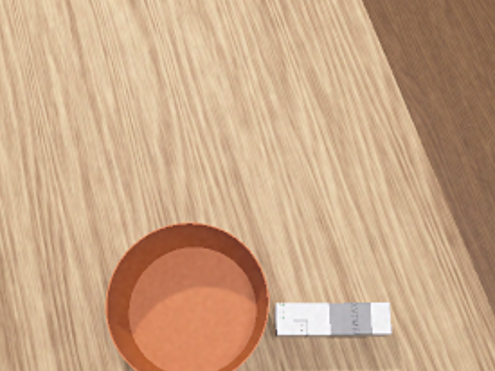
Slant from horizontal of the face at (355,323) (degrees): 0
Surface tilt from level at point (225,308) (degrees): 0
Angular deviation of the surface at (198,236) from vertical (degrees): 10
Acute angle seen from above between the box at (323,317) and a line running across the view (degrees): 1
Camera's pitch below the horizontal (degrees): 72
